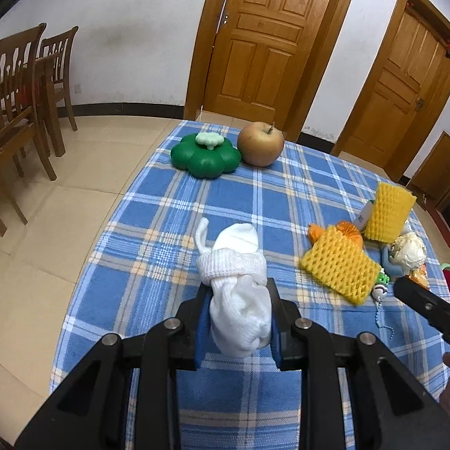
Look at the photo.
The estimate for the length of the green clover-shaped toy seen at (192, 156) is 10 cm.
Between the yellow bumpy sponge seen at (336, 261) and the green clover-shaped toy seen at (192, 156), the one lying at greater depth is the green clover-shaped toy.
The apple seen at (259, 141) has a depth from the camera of 27 cm.
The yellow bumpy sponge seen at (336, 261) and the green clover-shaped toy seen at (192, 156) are 21 cm apart.
